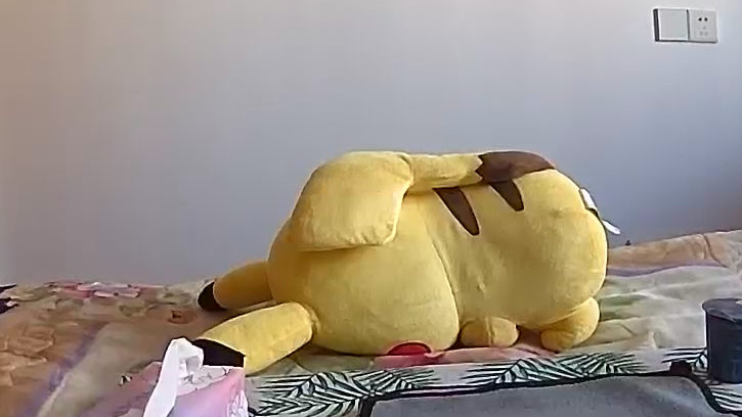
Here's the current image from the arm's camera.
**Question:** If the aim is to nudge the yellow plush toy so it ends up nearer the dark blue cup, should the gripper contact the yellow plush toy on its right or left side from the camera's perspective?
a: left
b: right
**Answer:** a

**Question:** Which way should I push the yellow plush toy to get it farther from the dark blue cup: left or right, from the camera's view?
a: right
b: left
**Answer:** b

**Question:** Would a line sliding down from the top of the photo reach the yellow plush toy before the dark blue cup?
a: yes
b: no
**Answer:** a

